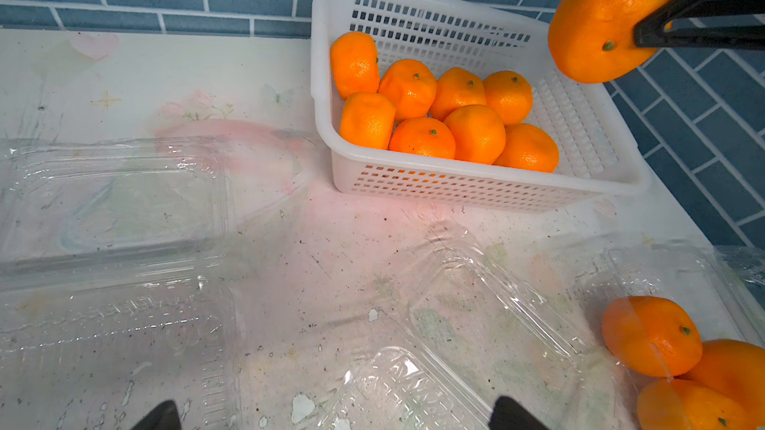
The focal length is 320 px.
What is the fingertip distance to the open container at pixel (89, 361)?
Roughly 24.9 centimetres.
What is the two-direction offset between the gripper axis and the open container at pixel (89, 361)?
Move the gripper 19.1 centimetres left and 11.4 centimetres down.
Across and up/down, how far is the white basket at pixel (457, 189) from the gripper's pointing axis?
To center the white basket at pixel (457, 189) on the tool axis, the gripper moves 13.7 centimetres right and 4.4 centimetres down.
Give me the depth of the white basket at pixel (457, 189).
Depth: 35.8 centimetres.
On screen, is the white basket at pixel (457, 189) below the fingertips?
No.
